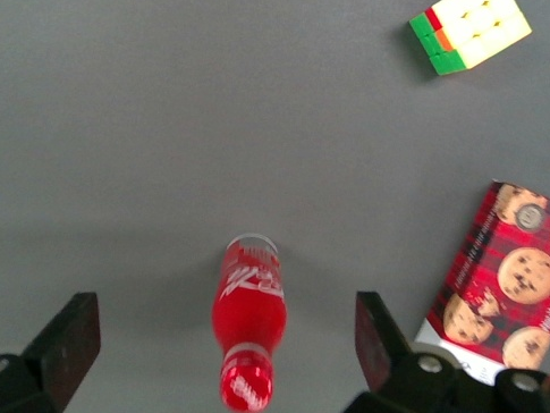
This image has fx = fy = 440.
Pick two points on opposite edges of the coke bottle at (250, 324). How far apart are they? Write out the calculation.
True size ≈ 4.9 cm
Edges: (212, 318), (285, 330)
Size in pixels = √((285 - 212)² + (330 - 318)²) = 74 px
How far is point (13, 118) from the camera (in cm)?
39.9
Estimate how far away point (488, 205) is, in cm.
38.7
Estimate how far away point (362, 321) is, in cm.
13.0
